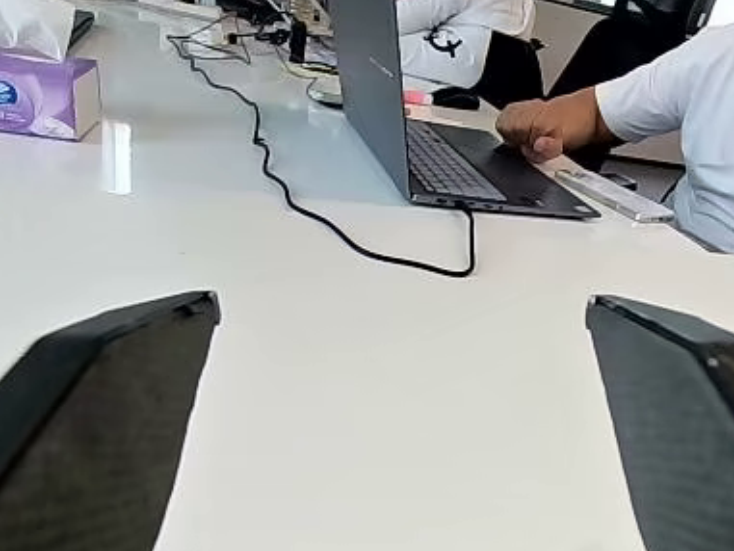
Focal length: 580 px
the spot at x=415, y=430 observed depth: 31.5 cm
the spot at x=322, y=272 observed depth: 45.7 cm
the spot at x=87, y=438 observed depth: 6.7 cm
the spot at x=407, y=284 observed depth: 46.4 cm
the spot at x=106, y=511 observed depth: 7.0 cm
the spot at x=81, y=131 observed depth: 62.0 cm
